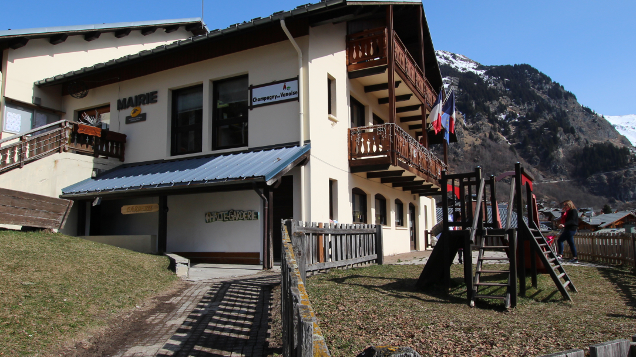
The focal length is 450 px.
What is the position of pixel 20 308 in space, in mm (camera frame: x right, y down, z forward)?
(-3777, 1649, 5724)

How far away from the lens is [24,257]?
7.97m

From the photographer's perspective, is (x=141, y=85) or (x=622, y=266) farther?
(x=141, y=85)

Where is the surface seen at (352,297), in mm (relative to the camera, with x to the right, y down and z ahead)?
(551, 1900, 7168)

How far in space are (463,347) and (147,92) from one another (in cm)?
1495

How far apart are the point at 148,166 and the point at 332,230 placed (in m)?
7.99

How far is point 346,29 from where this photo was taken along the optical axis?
645 inches

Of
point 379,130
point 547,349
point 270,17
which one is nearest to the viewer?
point 547,349

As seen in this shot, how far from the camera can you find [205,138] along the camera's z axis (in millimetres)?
15207

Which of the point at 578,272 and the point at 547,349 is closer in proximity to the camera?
the point at 547,349

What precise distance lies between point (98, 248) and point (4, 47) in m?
10.9

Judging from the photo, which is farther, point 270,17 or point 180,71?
point 180,71

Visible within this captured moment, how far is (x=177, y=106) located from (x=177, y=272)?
7.68 m

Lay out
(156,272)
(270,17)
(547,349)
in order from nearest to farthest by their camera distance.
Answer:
(547,349) → (156,272) → (270,17)

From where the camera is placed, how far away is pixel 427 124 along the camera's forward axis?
18.1 metres

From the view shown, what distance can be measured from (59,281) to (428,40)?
20.3 metres

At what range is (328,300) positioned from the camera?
273 inches

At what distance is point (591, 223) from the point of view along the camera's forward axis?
158ft

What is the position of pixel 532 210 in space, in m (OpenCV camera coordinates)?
(4.56, 0.67, 9.55)

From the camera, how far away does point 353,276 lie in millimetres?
9668

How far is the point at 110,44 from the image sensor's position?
790 inches

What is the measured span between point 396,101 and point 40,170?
1423cm

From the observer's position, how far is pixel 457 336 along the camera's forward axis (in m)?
5.11
